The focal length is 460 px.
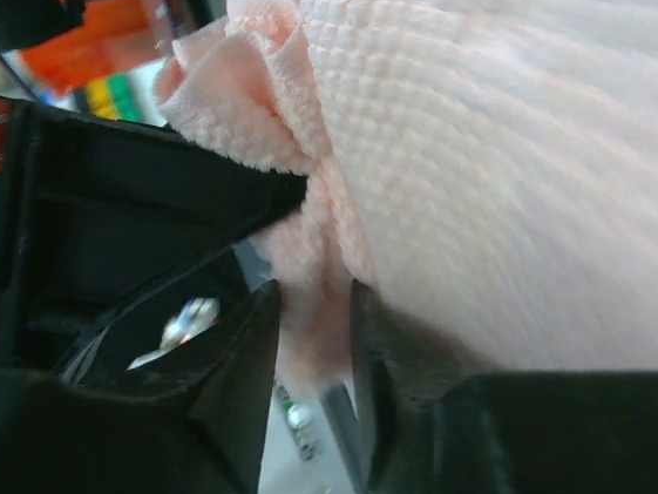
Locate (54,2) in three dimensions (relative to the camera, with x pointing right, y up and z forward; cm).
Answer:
(-17.2, 15.3, 28.2)

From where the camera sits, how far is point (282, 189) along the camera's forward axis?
0.491 ft

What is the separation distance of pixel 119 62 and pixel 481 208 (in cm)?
115.0

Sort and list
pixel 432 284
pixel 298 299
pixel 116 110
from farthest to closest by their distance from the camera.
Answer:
pixel 116 110, pixel 298 299, pixel 432 284

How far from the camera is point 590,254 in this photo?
6.8cm

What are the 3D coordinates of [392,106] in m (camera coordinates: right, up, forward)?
(0.014, 0.032, 0.104)

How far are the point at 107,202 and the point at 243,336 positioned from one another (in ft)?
0.246

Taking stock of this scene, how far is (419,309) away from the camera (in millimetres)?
126

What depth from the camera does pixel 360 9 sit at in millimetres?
100

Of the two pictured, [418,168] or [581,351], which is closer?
[581,351]

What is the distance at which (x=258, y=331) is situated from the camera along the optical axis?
4.24 inches

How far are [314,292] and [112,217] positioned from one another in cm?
6.9

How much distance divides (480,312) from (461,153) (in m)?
0.038

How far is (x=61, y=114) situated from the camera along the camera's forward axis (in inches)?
5.13

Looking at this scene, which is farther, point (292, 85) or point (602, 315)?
point (292, 85)

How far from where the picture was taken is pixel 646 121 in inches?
2.13

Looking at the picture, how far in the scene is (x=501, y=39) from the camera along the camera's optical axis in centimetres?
7.2

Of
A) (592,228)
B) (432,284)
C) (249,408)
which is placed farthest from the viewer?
(432,284)

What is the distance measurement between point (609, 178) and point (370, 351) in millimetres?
51

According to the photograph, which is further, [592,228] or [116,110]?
[116,110]

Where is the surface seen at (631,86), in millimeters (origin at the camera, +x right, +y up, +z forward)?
(37, 19, 54)

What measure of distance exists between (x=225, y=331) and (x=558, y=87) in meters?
0.078

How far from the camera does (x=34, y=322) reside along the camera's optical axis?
0.461 feet
